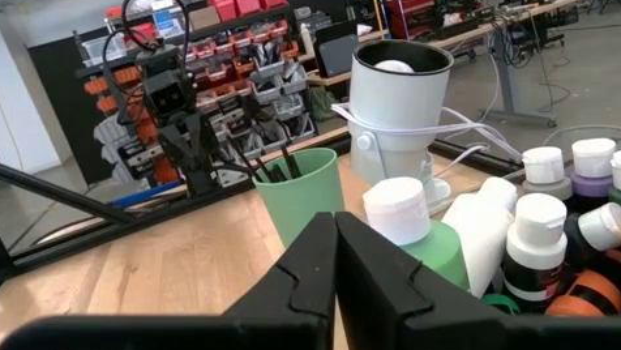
Report the depth difference of the spot at (x=492, y=37) with respect to the spot at (x=328, y=175). [metres] -> 2.49 m
Report the depth difference of the spot at (x=330, y=35) with respect to the spot at (x=399, y=187). [metres] -> 2.06 m
Report the depth difference of the spot at (x=553, y=116) with respect to the spot at (x=99, y=76). [metres] -> 0.51 m
Straight-line distance, the spot at (x=99, y=76) to the spot at (x=328, y=175) in metres? -> 2.45 m
